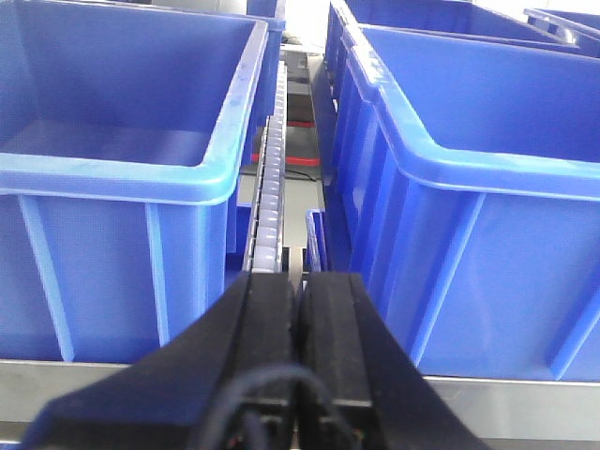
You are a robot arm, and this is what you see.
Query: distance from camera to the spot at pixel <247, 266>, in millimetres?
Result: 443 mm.
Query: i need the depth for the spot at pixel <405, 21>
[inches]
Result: 43.2 in.
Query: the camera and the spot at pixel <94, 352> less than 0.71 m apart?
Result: Yes.
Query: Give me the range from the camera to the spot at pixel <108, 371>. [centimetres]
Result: 31.4 cm.
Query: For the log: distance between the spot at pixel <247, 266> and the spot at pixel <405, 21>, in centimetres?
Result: 87.6 cm.
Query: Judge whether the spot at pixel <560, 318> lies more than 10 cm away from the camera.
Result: Yes.
